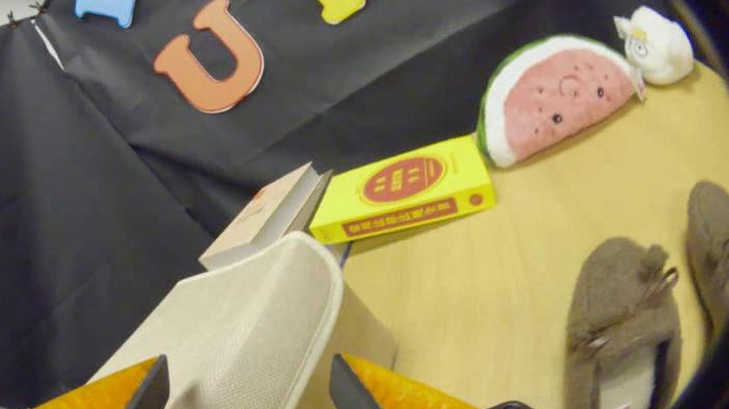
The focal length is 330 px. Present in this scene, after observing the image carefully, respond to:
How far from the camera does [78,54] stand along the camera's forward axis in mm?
797

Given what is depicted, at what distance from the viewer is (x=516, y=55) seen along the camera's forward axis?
405mm

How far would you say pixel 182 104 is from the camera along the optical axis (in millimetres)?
840

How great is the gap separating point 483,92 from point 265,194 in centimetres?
54.4

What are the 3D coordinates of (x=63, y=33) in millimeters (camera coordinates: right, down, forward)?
(-1143, -870, 763)

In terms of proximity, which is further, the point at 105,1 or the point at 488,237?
the point at 105,1

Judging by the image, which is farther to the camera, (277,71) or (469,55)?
(277,71)

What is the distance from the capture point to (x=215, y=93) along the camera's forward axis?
79.9cm

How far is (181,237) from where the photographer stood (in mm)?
946

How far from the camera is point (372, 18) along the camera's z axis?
25.03 inches

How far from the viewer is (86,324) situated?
656 mm

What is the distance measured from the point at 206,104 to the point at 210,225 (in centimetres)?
45.7

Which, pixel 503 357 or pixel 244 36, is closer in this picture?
pixel 503 357

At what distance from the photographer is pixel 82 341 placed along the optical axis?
2.053 ft

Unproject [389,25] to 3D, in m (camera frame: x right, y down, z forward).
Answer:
(0.089, -0.446, 0.638)

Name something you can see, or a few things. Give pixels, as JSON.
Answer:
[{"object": "storage box", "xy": [358, 328]}]

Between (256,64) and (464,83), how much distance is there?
504 mm

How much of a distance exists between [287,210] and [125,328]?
0.73 metres
